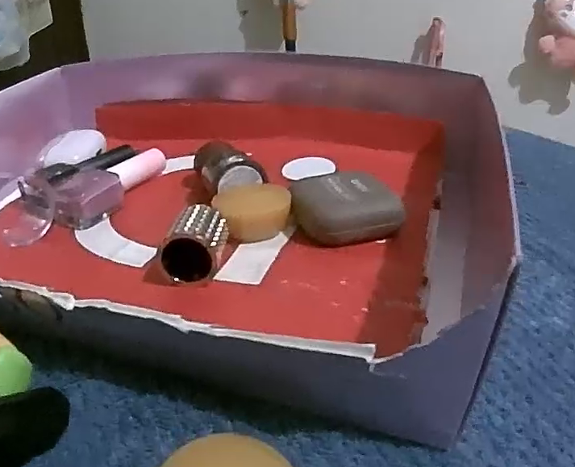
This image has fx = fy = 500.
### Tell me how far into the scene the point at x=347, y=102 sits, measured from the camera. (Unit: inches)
Around 12.4 inches

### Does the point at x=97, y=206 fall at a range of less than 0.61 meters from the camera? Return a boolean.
True

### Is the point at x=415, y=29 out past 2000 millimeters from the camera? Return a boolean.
False

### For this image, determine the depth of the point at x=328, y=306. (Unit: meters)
Around 0.187 meters

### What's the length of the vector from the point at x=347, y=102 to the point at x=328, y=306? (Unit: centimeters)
Around 17.3 centimeters

